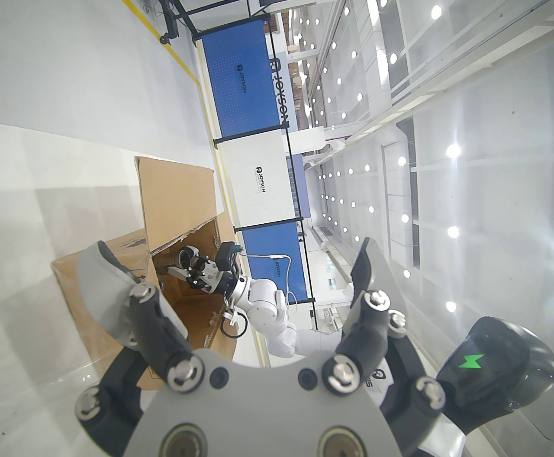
**Quick one: the box seen at x=182, y=203 nearer the lens than the surface at x=314, y=271? Answer in JSON.**
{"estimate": true}

**Work out how much farther the surface at x=420, y=162 lies from the camera than the surface at x=150, y=208 does. Report lengths in cm. Answer in JSON.**
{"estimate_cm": 410}

**please estimate depth for the surface at x=458, y=118
Report lengths in cm. Answer in JSON.**
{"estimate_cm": 343}

**Need depth of the surface at x=207, y=49 from the camera. Report lengths in cm. Answer in JSON.**
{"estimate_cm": 285}

**Say whether the surface at x=429, y=104 is located less than 200 cm from the camera that shot this. Answer in JSON.**
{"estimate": false}

